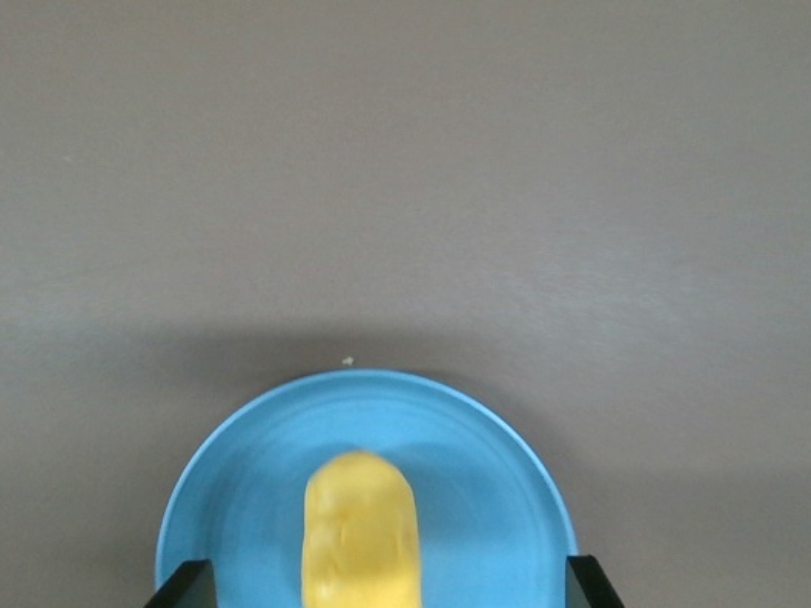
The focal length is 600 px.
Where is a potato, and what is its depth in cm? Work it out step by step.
Position in the image: (363, 558)
Edges: (301, 558), (420, 558)
Size in pixels = 420 - 301 = 119 px
Physical size: about 5.0 cm
Depth = focal length * physical size / size in pixels = 600 * 5.0 / 119 = 25.2 cm
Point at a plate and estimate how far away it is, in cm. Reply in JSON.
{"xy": [229, 493], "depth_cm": 28.6}
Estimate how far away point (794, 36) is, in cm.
27.9
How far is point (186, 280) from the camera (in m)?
0.294
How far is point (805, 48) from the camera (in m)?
0.279
